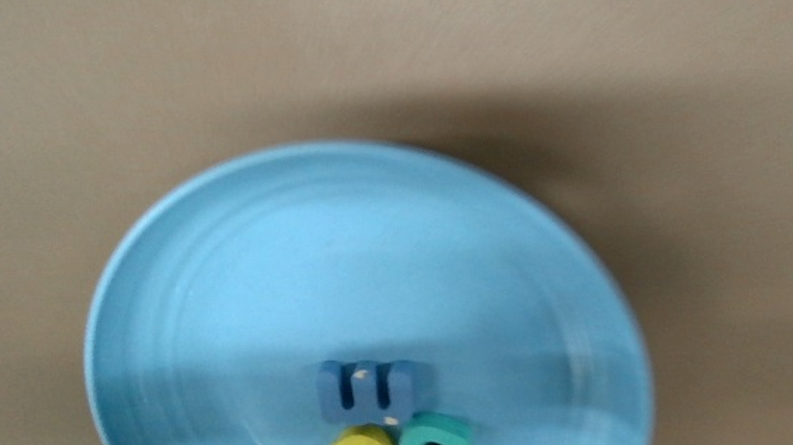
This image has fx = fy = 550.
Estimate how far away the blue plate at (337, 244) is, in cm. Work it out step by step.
Physical size ≈ 19.3 cm
Opposite edges: (85, 369), (650, 369)
Apparent size = 650 − 85 = 565 px
Distance = focal length × physical size / apparent size = 550 × 19.3 / 565 = 18.8 cm
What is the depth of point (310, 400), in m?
0.21
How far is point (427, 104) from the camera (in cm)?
17.9
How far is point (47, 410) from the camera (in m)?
0.24
